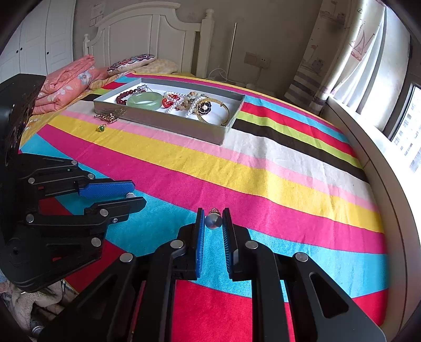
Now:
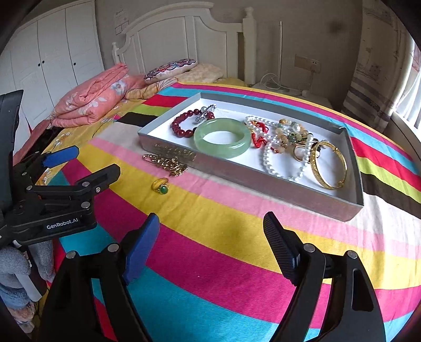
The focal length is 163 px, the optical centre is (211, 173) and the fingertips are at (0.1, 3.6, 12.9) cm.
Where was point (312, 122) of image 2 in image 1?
[217, 93]
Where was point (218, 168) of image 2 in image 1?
[136, 116]
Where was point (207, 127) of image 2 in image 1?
[137, 97]
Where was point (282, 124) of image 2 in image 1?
[190, 95]
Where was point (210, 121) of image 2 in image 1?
[140, 93]
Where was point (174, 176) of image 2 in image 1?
[110, 123]
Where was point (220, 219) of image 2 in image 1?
[129, 140]
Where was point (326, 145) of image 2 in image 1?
[213, 101]
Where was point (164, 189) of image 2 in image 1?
[102, 128]
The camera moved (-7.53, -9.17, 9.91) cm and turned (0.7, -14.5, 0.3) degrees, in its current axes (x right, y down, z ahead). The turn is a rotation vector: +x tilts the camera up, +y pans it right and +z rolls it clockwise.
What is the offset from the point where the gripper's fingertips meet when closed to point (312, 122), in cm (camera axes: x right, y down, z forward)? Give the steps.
Same point in image 1: (217, 93)
Lens distortion: too large to triangulate
Estimated depth ≈ 23.1 cm
Right of the camera ≈ 17.4 cm
Down from the camera ≈ -8.8 cm
Offset = (right, down, depth) - fingertips = (17.4, -8.8, 23.1) - (0.1, 3.6, 12.9) = (17.3, -12.4, 10.2) cm
Would closing now pinch that exact spot? no
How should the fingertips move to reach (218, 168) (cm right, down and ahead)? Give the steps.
Same point in image 1: (136, 116)
Lens distortion: too large to triangulate
Estimated depth ≈ 17.1 cm
Right of the camera = (x - centre x) × depth / focal length = (218 - 211) × 17.1 / 163 = 0.7 cm
Down from the camera = (y - centre y) × depth / focal length = (168 - 173) × 17.1 / 163 = -0.5 cm
Offset = (right, down, depth) - fingertips = (0.7, -0.5, 17.1) - (0.1, 3.6, 12.9) = (0.6, -4.1, 4.2) cm
Would closing now pinch that exact spot? no
